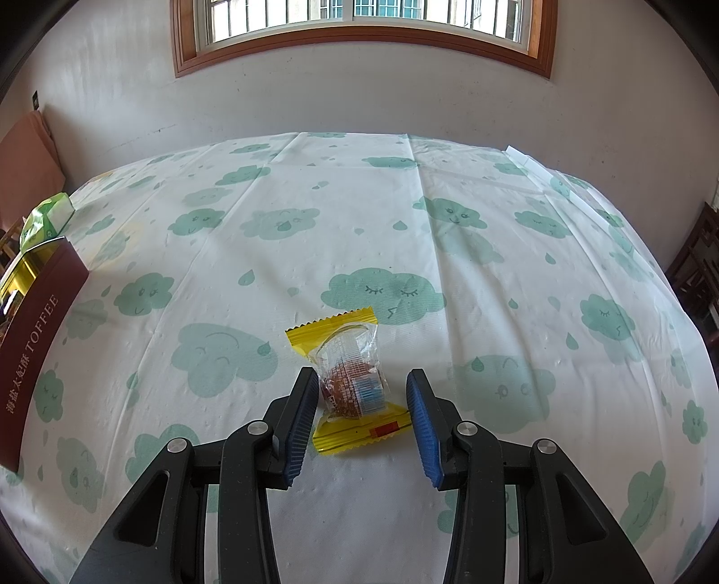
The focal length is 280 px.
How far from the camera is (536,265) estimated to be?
187 mm

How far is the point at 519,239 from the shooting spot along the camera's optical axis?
0.208 meters

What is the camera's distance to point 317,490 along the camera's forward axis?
96mm

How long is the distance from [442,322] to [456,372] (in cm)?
3.2

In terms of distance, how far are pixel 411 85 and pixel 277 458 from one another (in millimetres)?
1098

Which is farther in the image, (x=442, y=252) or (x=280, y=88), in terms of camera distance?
(x=280, y=88)

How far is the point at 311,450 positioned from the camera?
0.107 m

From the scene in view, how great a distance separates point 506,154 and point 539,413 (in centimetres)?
42.9

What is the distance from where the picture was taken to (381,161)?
0.987 ft

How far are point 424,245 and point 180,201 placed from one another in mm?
270

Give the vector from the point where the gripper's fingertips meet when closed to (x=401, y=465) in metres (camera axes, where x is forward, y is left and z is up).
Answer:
(-0.026, -0.017, -0.032)

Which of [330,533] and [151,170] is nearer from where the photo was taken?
[330,533]

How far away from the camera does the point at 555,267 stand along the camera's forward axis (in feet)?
0.614

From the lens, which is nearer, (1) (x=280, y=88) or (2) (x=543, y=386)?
(2) (x=543, y=386)

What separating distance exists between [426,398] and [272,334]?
0.295 feet

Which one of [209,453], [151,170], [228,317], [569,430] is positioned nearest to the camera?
[209,453]

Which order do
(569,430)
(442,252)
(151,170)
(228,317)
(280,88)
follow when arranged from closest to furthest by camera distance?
(569,430) < (228,317) < (442,252) < (151,170) < (280,88)

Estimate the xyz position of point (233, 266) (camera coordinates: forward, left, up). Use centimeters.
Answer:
(18.0, 8.9, 2.7)

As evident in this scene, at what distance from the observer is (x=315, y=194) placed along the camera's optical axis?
0.244 meters

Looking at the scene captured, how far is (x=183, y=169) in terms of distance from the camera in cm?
32.6

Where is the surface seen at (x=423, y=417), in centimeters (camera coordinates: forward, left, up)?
(8.7, -2.1, -3.8)

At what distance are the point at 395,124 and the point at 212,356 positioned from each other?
1.051 meters

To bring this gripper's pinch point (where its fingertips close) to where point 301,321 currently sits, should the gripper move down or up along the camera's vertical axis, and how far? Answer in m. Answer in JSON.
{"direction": "up", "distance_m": 0.027}

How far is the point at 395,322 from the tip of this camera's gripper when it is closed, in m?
0.039

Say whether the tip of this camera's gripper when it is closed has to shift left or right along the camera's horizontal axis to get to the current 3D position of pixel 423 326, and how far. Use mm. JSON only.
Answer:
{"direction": "right", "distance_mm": 33}

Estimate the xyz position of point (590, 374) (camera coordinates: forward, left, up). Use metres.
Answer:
(0.125, -0.144, -0.044)

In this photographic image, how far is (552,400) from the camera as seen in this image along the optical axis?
11.8 cm
